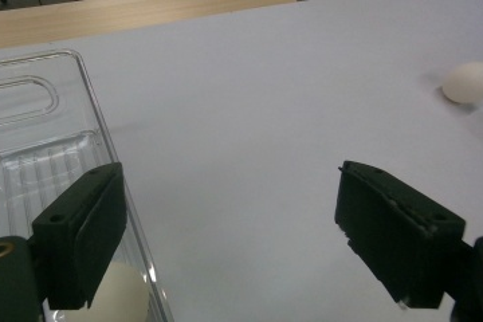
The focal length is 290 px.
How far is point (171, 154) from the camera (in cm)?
22.1
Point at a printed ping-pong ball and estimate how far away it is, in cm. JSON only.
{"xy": [464, 87], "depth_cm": 27.5}
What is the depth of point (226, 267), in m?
0.181
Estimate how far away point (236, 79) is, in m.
0.276
